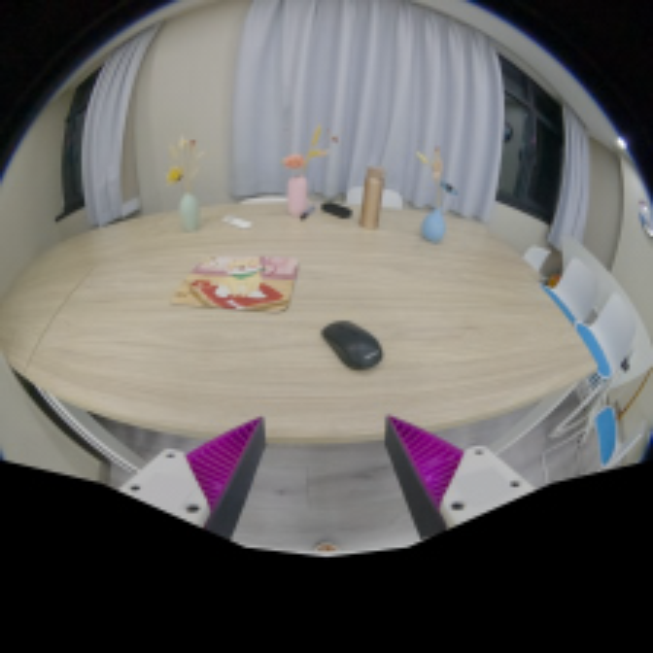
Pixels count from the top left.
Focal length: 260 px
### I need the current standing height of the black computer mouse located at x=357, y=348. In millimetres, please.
32 mm

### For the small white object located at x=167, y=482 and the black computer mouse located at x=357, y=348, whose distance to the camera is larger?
the black computer mouse

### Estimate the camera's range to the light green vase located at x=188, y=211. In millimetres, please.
677 mm

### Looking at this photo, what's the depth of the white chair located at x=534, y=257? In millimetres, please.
1179 mm

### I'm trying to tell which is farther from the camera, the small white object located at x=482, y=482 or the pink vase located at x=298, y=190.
the pink vase

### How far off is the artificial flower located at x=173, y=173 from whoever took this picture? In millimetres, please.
586 mm

